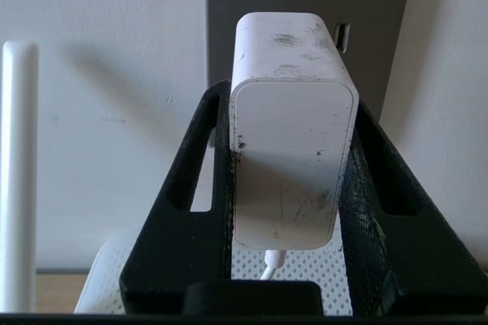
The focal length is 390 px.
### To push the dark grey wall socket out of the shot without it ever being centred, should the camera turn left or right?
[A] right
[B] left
[B] left

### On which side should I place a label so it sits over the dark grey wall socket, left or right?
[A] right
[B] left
[A] right

